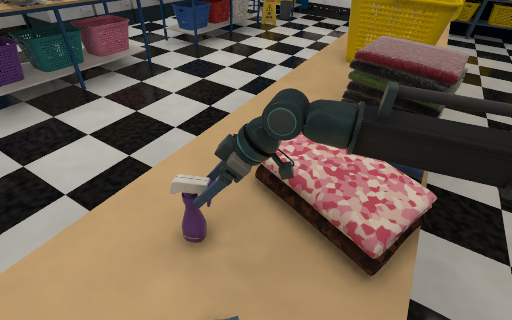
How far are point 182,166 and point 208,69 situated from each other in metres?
2.992

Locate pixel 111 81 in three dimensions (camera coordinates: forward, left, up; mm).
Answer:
(3133, 1648, 895)

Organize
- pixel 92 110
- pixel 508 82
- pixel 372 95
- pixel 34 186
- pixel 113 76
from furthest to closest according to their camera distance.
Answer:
pixel 508 82, pixel 113 76, pixel 92 110, pixel 34 186, pixel 372 95

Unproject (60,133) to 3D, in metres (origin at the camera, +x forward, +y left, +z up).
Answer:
(2.297, 1.635, 0.222)

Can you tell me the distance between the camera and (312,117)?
1.239 ft

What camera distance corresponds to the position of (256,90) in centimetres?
314.9

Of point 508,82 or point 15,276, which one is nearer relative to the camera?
point 15,276

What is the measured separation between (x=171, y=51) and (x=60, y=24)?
1.644 m

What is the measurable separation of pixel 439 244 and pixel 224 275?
1576 mm

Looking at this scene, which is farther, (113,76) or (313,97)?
(113,76)

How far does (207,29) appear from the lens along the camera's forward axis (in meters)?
4.333

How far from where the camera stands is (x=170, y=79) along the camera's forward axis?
10.698 feet

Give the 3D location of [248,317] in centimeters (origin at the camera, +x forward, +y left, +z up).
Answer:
(52.3, 1.4, -30.0)

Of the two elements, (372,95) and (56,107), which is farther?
(56,107)

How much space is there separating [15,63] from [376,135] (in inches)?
128.24

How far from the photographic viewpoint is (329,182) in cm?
65.7

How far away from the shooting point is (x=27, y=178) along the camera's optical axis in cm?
187.1

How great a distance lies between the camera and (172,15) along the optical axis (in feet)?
18.856

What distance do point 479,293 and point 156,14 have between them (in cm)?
618.4

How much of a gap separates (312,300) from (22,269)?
1.979 ft

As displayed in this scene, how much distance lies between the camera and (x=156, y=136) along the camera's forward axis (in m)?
2.335

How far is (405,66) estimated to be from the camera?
2.933 ft

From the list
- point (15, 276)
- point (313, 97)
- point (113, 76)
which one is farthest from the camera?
point (113, 76)
